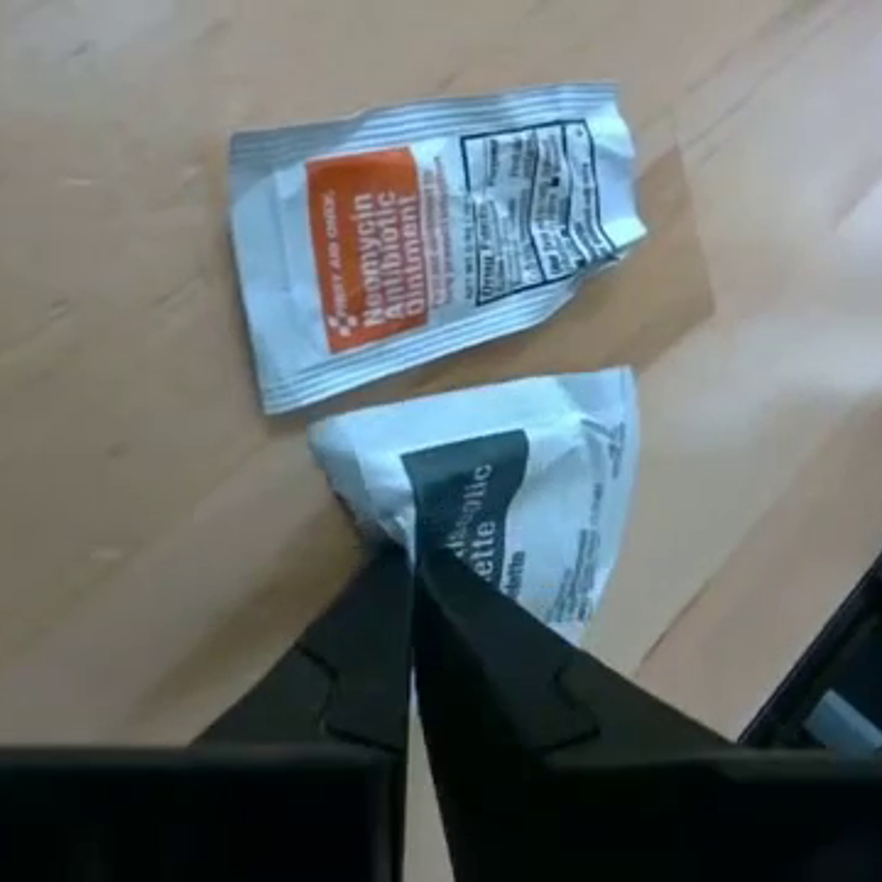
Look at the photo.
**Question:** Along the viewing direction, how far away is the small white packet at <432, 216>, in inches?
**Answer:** About 3.7 inches

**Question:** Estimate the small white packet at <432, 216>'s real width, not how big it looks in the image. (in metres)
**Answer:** About 0.030 metres

